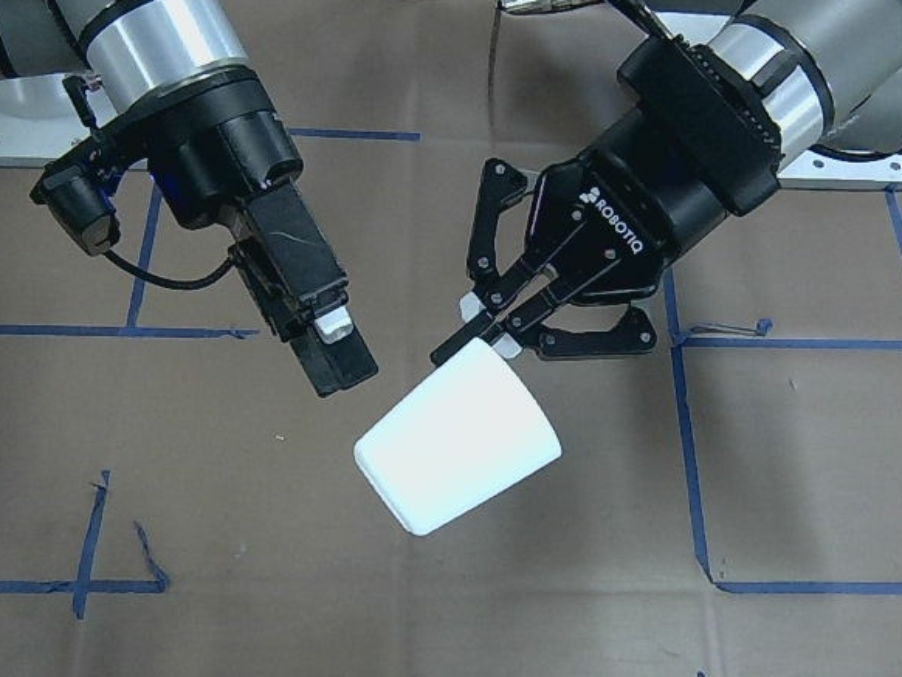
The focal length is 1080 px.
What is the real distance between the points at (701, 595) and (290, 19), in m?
0.756
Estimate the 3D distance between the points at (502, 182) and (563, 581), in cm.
40.8
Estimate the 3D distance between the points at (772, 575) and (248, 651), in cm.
41.8
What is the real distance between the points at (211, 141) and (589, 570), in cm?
46.9
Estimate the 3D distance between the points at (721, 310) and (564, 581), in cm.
30.8
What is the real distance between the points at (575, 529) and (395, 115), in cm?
48.4
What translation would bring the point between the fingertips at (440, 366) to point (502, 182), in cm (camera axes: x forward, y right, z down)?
-0.7, 3.1, -9.2
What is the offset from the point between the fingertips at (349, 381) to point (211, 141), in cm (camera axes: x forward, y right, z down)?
-5.2, -6.2, -11.8
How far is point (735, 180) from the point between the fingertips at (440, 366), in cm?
17.1
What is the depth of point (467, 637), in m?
0.835
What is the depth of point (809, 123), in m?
0.538
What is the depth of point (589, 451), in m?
0.921
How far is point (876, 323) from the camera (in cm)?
100.2
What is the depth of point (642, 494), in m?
0.906
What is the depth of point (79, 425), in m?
0.911
